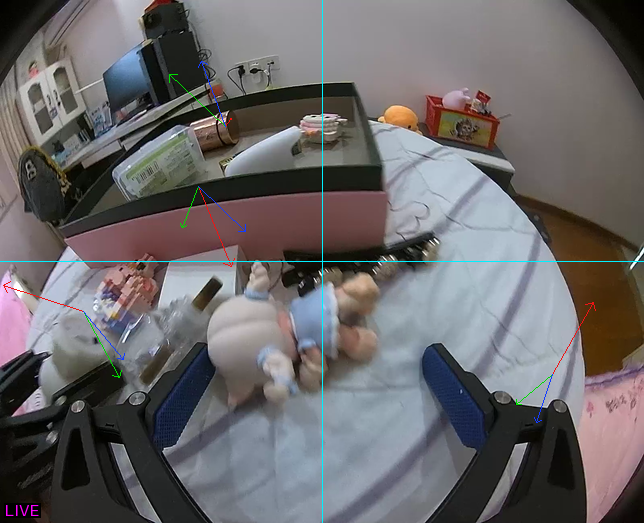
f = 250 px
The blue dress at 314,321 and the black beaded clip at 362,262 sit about 4.8 cm from each other.
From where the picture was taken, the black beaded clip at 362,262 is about 13.1 cm away.
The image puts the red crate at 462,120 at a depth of 77.9 cm.
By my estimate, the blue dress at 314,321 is 9.8 cm from the camera.
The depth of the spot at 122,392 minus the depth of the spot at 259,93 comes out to -14.6 cm.
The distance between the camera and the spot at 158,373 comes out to 9.9 cm.
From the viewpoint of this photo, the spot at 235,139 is 26.1 cm away.
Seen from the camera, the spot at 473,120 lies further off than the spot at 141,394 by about 69.5 cm.
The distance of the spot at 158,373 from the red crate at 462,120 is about 121.7 cm.
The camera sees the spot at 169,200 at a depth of 11.7 cm.
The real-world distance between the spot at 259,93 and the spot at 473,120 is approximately 100.8 cm.
